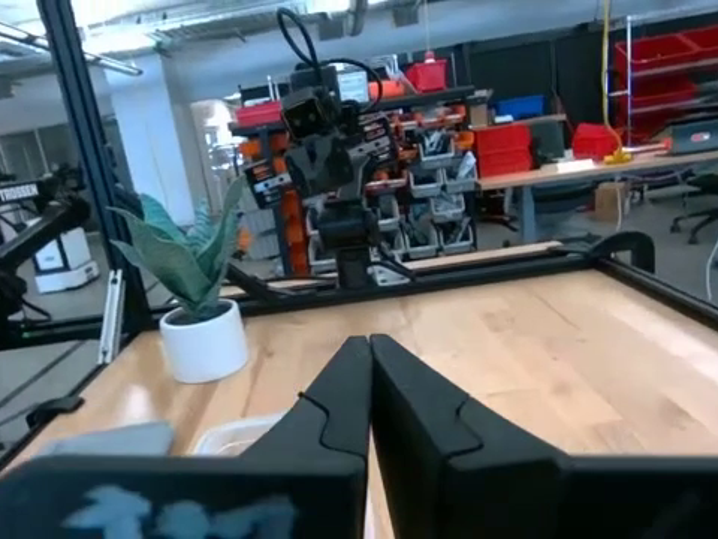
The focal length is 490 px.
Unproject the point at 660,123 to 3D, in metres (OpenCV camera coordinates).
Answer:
(2.088, -1.017, 3.532)

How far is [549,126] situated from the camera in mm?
3069

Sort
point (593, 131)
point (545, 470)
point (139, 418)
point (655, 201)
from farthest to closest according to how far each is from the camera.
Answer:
point (655, 201) > point (593, 131) > point (139, 418) > point (545, 470)

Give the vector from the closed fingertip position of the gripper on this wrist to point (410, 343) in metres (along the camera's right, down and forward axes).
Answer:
(0.060, 0.071, 0.485)

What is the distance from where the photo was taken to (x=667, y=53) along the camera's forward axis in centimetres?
349.5

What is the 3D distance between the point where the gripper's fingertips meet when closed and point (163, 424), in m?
0.41

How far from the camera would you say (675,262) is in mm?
2930

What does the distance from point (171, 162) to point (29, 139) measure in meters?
1.29

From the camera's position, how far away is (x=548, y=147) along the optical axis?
9.336ft

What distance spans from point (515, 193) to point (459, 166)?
70.5 centimetres

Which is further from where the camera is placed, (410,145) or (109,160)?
(410,145)

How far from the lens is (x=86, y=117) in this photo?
66.5 cm

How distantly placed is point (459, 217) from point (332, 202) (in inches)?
65.31

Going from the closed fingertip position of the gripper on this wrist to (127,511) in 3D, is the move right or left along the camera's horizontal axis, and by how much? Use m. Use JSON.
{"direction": "left", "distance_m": 0.019}

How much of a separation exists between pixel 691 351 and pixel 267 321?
52.4 cm

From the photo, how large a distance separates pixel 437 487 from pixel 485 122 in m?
2.58

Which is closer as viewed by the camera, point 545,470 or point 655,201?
point 545,470

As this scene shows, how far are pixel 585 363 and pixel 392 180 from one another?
5.934 ft

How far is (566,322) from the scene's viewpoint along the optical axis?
1.930 ft

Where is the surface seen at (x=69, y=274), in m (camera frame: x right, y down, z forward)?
(-2.468, 0.044, 3.916)

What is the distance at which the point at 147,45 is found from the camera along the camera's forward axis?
14.567ft

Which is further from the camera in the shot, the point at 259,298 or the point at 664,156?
the point at 664,156

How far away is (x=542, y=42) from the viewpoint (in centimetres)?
358.0

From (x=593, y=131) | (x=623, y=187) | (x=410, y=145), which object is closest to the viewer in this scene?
(x=410, y=145)

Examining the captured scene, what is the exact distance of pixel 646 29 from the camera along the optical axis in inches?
150.84

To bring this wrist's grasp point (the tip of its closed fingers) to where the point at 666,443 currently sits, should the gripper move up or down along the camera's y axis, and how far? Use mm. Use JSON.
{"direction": "down", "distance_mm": 109}

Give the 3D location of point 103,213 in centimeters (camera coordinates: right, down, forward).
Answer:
(-37.7, -8.3, 68.4)
